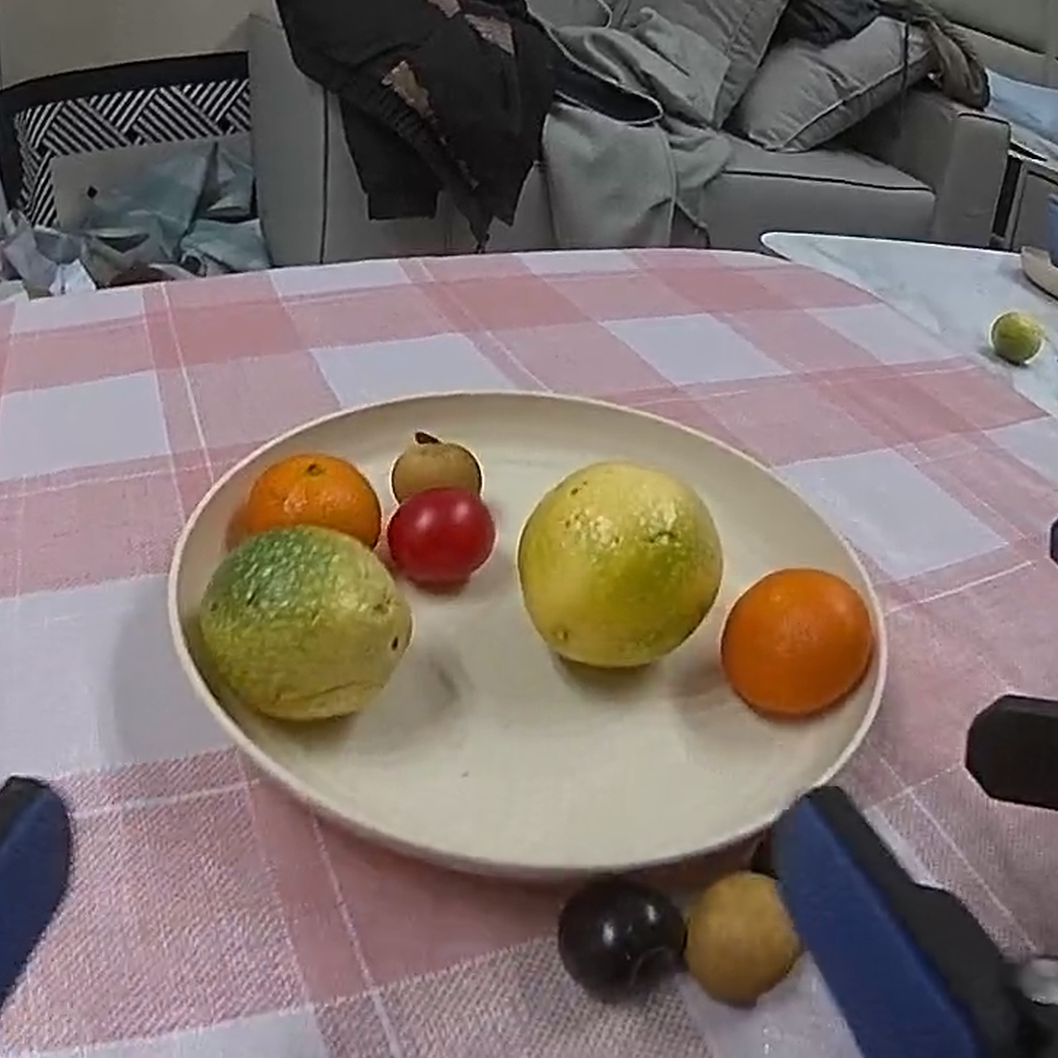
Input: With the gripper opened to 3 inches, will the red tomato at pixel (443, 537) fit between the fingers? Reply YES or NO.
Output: YES
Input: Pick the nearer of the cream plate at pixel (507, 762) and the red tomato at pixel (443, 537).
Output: Pretty sure it's the cream plate.
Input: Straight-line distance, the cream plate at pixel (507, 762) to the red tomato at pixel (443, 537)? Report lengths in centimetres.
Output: About 7.0 centimetres, straight-line.
